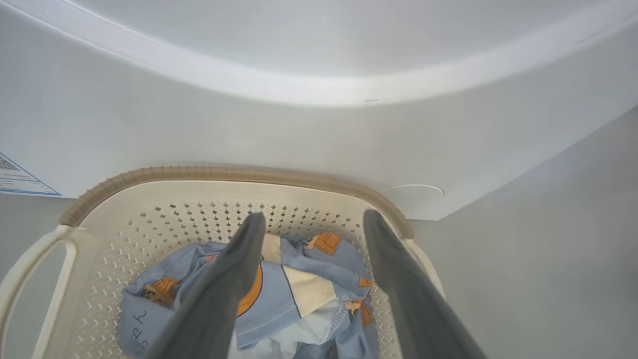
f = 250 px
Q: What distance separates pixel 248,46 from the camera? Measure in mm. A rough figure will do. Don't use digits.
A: one hundred forty-four millimetres
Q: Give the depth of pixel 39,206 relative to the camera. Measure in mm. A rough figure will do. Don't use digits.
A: two hundred eighty-four millimetres
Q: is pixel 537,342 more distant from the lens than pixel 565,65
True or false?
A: true
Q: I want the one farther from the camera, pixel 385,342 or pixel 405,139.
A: pixel 385,342
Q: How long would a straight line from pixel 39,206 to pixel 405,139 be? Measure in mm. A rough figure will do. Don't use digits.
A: four hundred seventeen millimetres
